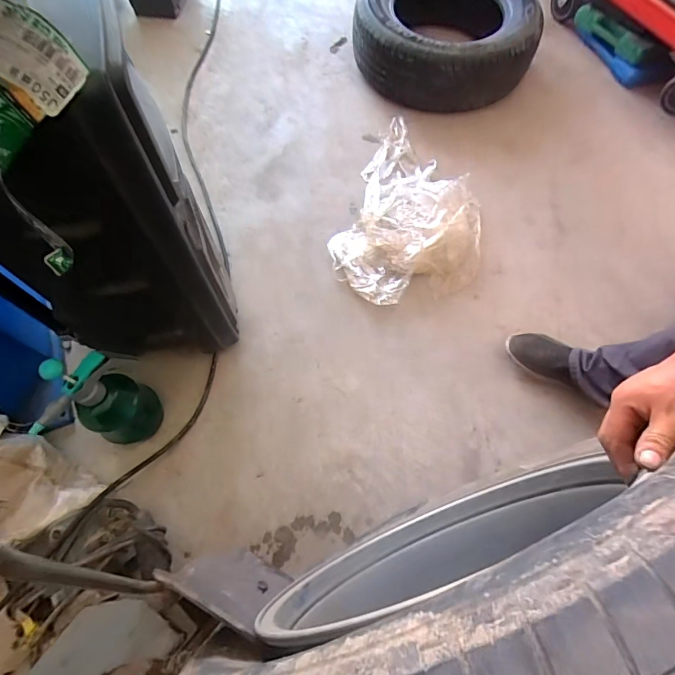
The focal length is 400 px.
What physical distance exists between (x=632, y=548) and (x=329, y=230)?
3.283 ft

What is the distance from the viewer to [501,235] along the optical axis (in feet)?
3.51

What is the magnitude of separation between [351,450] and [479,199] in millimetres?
747

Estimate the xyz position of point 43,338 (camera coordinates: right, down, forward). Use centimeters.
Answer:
(-66.1, 0.2, 90.4)

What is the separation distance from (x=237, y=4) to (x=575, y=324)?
5.761ft

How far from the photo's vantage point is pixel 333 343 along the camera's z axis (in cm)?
96.2

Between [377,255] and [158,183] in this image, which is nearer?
[158,183]

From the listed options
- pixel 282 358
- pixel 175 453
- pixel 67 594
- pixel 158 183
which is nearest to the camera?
pixel 158 183

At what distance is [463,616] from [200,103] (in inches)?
59.29

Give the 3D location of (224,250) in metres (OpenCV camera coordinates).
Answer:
(-0.297, -0.229, 1.060)

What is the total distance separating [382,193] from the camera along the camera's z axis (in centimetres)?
109.1

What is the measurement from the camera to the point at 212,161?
120.8 cm

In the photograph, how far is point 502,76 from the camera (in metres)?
1.19

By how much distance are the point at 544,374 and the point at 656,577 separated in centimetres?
73.6

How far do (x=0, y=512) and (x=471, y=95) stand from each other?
60.63 inches

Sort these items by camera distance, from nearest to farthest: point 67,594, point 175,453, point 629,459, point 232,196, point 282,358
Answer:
point 629,459
point 67,594
point 175,453
point 282,358
point 232,196

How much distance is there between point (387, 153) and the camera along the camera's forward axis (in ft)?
3.95

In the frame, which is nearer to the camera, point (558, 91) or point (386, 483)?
point (386, 483)

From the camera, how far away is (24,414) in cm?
84.1

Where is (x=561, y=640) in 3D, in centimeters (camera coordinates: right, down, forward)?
(10.8, 14.6, 19.3)

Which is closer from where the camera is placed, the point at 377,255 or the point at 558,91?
the point at 377,255

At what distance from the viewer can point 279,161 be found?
1.20m

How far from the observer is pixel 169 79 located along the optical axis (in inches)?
56.45
